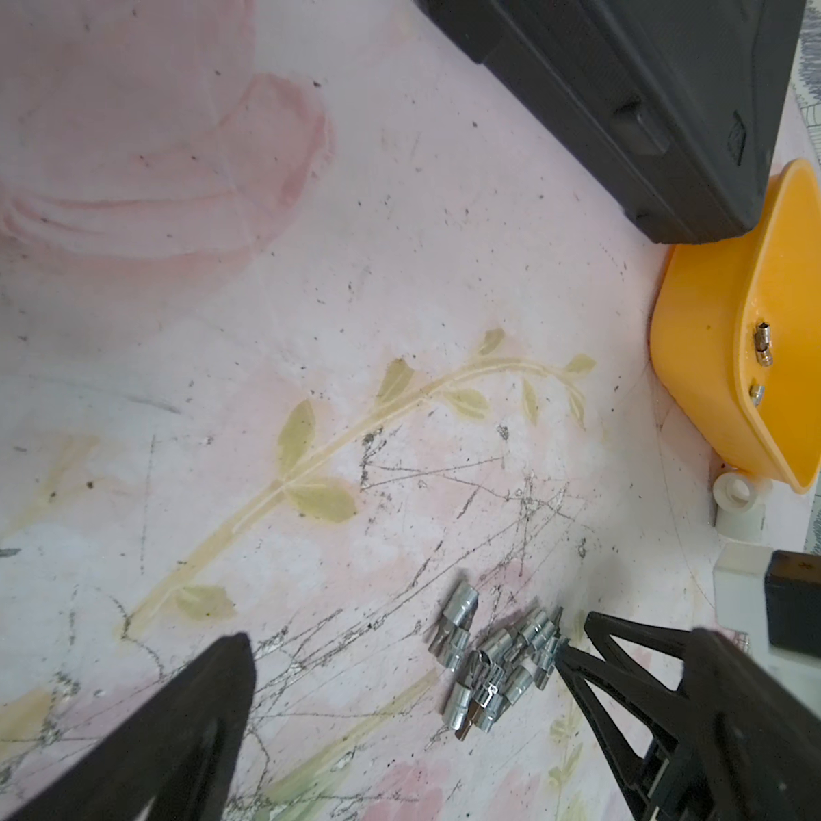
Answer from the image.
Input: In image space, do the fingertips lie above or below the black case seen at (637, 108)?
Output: below
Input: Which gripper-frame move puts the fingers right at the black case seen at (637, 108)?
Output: 70 millimetres to the right, 103 millimetres up, 160 millimetres forward
